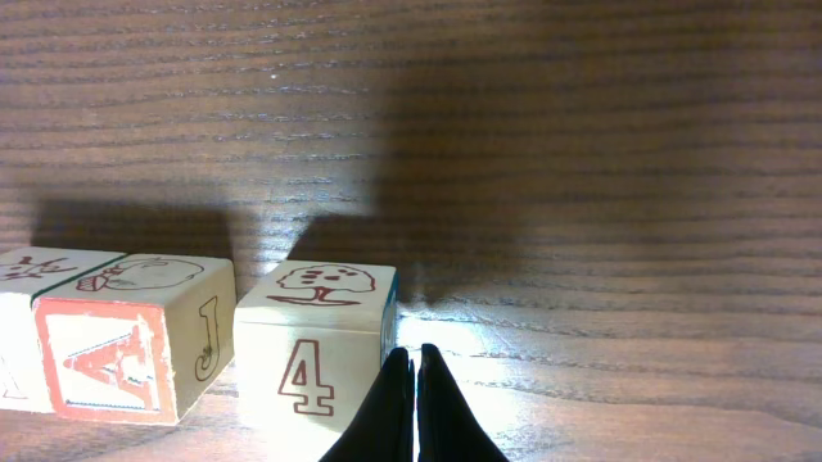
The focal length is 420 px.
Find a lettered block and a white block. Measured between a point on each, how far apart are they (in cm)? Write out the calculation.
Lettered block: pixel (132, 322), depth ≈ 8.6 cm
White block: pixel (315, 316), depth ≈ 8.5 cm
Offset across the image ≈ 3.8 cm
Depth offset = 8.6 - 8.5 = 0.1 cm
Distance = sqrt(offset across the image^2 + depth offset^2) = sqrt(3.8^2 + 0.1^2) = 3.8 cm
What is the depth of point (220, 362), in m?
0.11
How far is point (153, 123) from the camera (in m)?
0.11
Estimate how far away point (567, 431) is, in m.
0.12
